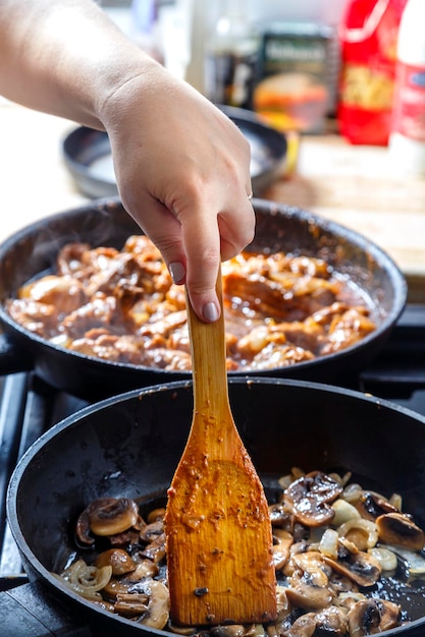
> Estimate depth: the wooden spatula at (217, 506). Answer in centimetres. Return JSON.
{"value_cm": 76.6}
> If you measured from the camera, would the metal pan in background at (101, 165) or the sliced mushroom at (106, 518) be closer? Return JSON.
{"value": "sliced mushroom"}
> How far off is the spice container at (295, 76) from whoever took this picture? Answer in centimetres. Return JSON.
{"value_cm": 150.8}
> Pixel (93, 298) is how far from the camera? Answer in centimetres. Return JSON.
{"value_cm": 108.1}
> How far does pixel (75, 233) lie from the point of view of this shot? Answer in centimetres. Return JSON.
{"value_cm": 116.4}
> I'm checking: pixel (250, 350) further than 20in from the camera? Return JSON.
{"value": true}
